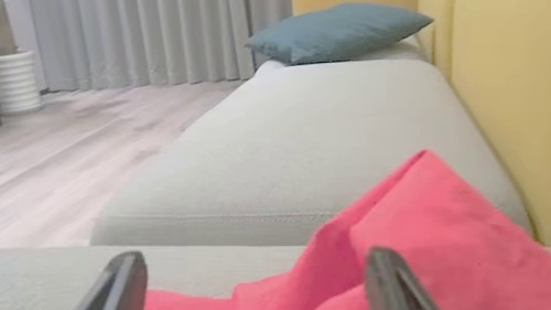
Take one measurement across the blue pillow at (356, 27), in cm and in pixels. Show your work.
Real size ≈ 50.7 cm
Opposite edges: (262, 53), (417, 12)
Apparent size = sqrt((417 - 262)^2 + (53 - 12)^2) = 160 px
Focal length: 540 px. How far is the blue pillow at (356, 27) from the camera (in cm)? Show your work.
Distance = focal length * real size / apparent size = 540 * 50.7 / 160 = 171.1 cm
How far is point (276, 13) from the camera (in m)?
3.653
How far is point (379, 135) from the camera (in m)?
0.806
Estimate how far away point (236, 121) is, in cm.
97.8
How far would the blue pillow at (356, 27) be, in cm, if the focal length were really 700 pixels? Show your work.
Distance = focal length * real size / apparent size = 700 * 50.7 / 160 = 221.8 cm
